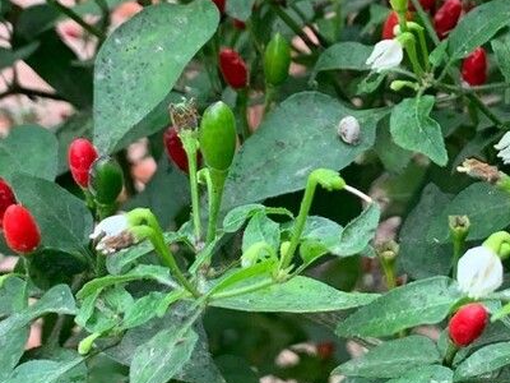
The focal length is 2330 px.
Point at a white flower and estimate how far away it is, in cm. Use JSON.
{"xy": [480, 272], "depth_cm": 44.9}
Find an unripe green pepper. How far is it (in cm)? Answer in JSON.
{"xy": [218, 135], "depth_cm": 49.7}
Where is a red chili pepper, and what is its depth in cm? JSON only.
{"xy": [468, 323], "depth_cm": 47.9}
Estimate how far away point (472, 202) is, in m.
0.557
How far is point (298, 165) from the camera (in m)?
0.550
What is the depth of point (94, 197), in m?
0.548
